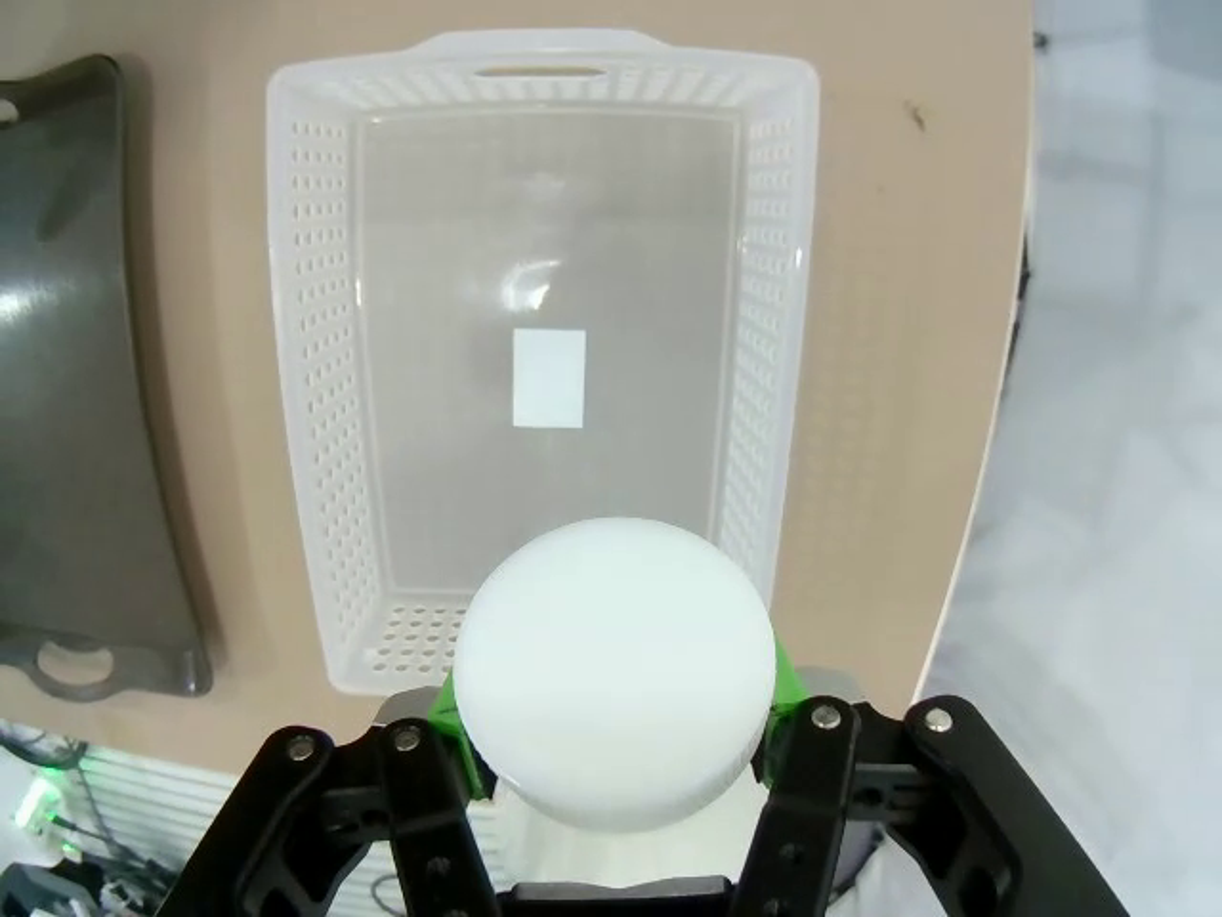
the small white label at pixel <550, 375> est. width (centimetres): 3.6
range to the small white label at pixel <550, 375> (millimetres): 340
